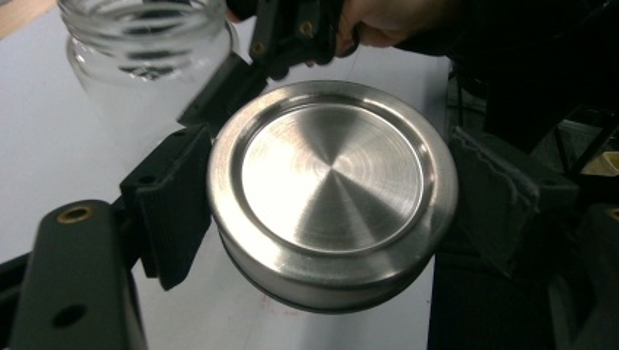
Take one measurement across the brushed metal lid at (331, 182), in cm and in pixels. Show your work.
Physical span ≈ 6.7 cm
Opposite edges: (270, 294), (381, 92)
Span in pixels = √((381 − 270)² + (294 − 92)²) = 230 px
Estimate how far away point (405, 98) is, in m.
0.338
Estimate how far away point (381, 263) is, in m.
0.072
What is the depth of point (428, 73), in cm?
36.6
